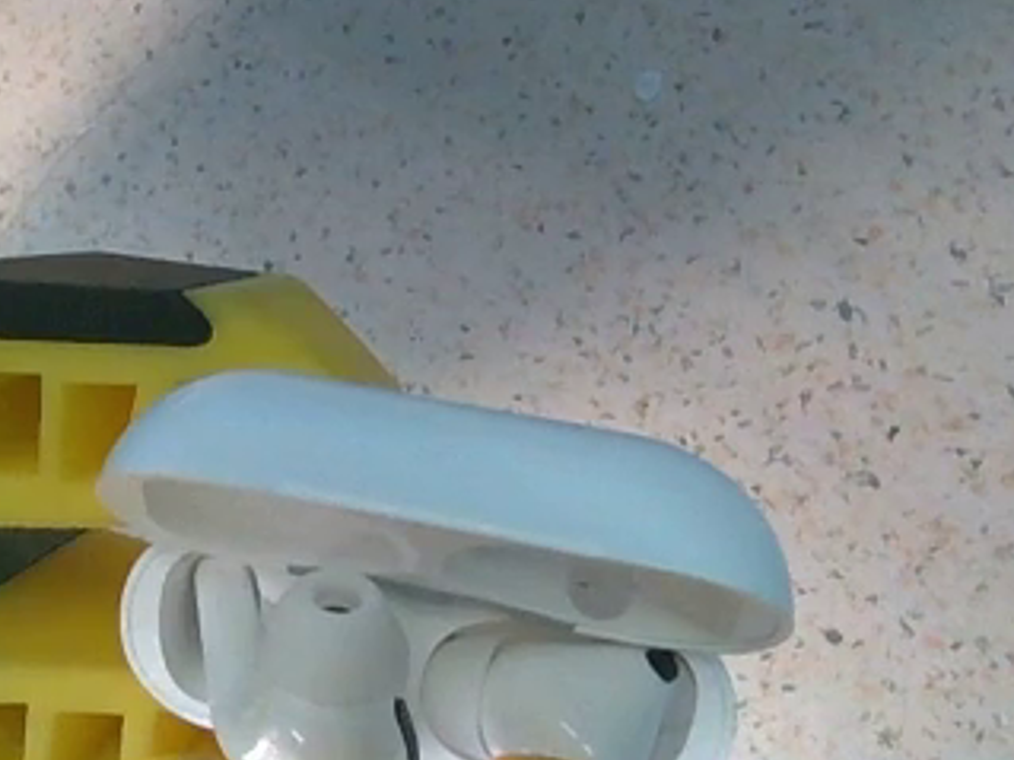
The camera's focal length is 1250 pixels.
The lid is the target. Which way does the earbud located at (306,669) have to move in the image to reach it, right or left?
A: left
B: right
B: right
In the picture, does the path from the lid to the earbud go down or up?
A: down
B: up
A: down
